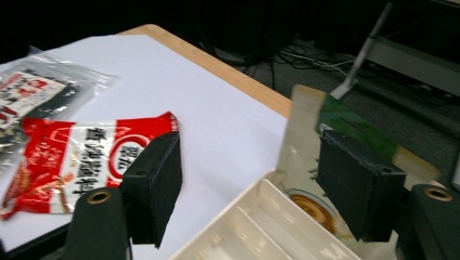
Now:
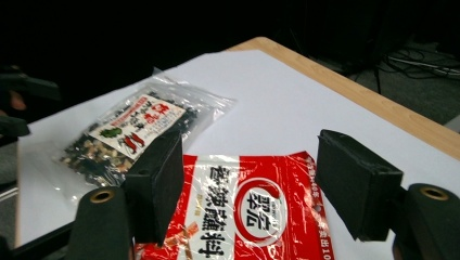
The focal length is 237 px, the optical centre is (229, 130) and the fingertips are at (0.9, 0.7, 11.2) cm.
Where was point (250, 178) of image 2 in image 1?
[124, 135]
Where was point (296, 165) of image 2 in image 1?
[163, 122]
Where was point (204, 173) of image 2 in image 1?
[81, 134]
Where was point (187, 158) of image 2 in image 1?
[65, 124]
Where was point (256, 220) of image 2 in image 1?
[126, 164]
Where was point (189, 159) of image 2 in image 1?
[67, 124]
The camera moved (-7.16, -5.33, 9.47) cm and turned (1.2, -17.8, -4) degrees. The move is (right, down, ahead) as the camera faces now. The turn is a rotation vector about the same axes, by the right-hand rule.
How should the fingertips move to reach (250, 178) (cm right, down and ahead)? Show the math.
Match in image 1: (124, 135)
Lens distortion: small
Without the rotation = (124, 135) rotated by (-1.2, 17.8, 4) degrees = (203, 135)
Parallax in x = 203 - 250 = -47 px
Pixels from centre = 203 - 229 = -26 px
Depth = (focal length · move right - pixels from centre · move ahead) / parallax = (237 · (-7.16) - (-26) · 9.47) / (-47) = (-1696.92 - (-246.22)) / (-47) = -1450.7 / (-47) = 30.9 cm
Right of the camera = (x - centre x) · depth / focal length = (250 - 229) · 30.9 / 237 = 2.7 cm
Down from the camera = (y - centre y) · depth / focal length = (178 - 130) · 30.9 / 237 = 6.3 cm
From the fingertips = (right, down, depth) - fingertips = (2.7, 6.3, 30.9) - (0.9, 0.7, 11.2) = (1.8, 5.6, 19.7) cm
If I closed now, would that point be between the fingertips? no
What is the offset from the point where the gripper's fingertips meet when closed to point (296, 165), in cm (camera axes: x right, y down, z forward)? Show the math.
Match in image 1: (163, 122)
Lens distortion: small
Without the rotation = (163, 122) rotated by (-1.2, 17.8, 4) degrees = (239, 125)
Parallax in x = 239 - 296 = -57 px
Pixels from centre = 239 - 229 = 10 px
Depth = (focal length · move right - pixels from centre · move ahead) / parallax = (237 · (-7.16) - 10 · 9.47) / (-57) = (-1696.92 - 94.7) / (-57) = -1791.62 / (-57) = 31.4 cm
Right of the camera = (x - centre x) · depth / focal length = (296 - 229) · 31.4 / 237 = 8.9 cm
Down from the camera = (y - centre y) · depth / focal length = (165 - 130) · 31.4 / 237 = 4.6 cm
From the fingertips = (right, down, depth) - fingertips = (8.9, 4.6, 31.4) - (0.9, 0.7, 11.2) = (8.0, 3.9, 20.2) cm
If I closed now, would that point be between the fingertips? no
